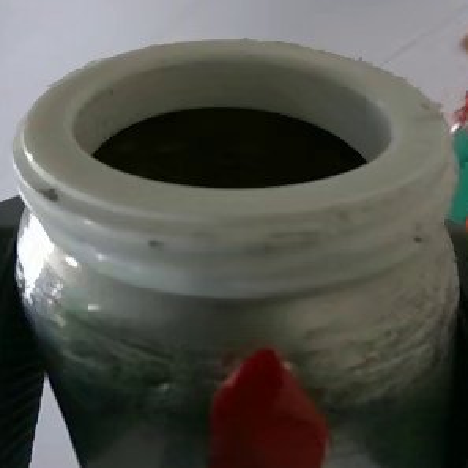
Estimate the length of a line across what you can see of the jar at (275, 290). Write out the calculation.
Actual span ≈ 4.6 cm
Opposite edges: (21, 290), (456, 290)
Apparent span = 456 − 21 = 435 px
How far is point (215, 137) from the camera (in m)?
0.07
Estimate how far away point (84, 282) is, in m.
0.06
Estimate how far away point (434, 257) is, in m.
0.06
